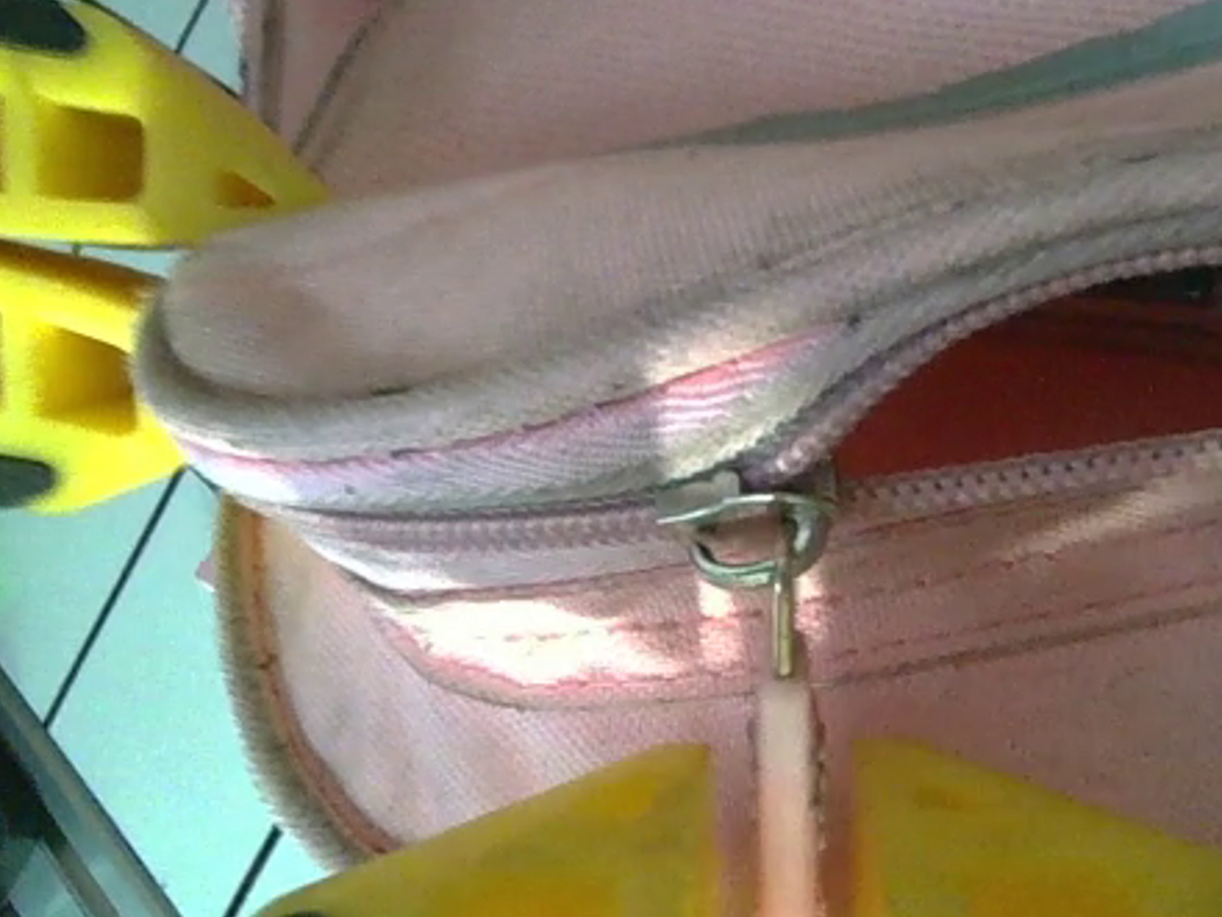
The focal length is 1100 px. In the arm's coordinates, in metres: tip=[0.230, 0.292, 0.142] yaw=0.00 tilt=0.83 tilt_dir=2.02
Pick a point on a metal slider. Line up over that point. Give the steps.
Metal slider: pixel (751, 529)
Where the gripper would land: (778, 800)
Offset right in the image ≈ -0.002 m
Offset up in the image ≈ 0.023 m
Image right, in the arm's axes = (cos(yaw), sin(yaw)) = (cos(0.00), sin(0.00)) = (1.000, 0.000)
Image up, in the arm's axes = (-sin(yaw), cos(yaw)) = (0.000, 1.000)
Move = offset right · image right + offset up · image up = -0.002 · (1.000, 0.000) + 0.023 · (0.000, 1.000) = (-0.002, 0.023) m
Goal = tip + move = (0.230, 0.292) + (-0.002, 0.023) = (0.228, 0.315) m
Length of the move = √((-0.002)² + 0.023²) = 0.023 m
Lined up to begin with (within 0.02 m)? 0.023 ≥ 0.02, so no
